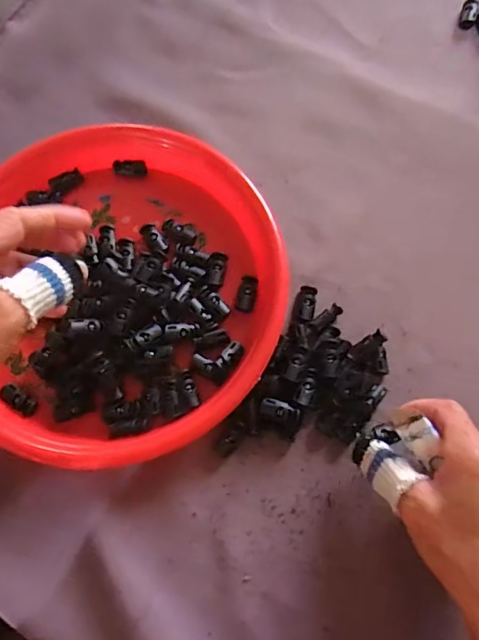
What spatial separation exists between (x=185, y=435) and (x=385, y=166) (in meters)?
0.269

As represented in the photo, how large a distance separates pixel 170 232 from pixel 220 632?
0.913 ft

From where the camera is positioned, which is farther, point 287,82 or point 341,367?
point 287,82

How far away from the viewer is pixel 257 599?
31.4cm

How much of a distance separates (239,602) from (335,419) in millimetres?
134

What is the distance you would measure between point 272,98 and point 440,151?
151 millimetres

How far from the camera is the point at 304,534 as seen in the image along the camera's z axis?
324mm

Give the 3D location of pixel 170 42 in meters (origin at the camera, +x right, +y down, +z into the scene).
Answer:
(-0.062, -0.251, 0.440)

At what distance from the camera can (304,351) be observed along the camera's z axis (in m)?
0.340

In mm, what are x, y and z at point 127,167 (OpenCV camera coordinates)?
(-93, -127, 402)

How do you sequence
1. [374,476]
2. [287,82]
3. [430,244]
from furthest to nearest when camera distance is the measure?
[287,82], [430,244], [374,476]

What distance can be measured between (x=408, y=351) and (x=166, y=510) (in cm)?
20.5

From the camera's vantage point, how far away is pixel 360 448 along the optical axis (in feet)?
0.991

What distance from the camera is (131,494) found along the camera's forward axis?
330 mm

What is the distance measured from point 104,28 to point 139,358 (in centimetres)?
31.2

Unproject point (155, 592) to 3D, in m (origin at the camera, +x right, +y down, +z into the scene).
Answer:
(-0.054, 0.175, 0.312)

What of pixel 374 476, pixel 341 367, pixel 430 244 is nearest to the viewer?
pixel 374 476

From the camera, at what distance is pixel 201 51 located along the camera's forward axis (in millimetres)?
440

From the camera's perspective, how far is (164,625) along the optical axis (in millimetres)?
306

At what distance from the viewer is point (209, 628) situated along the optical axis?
0.308m

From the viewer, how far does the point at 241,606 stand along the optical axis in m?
0.312

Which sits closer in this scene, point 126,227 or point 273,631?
point 273,631
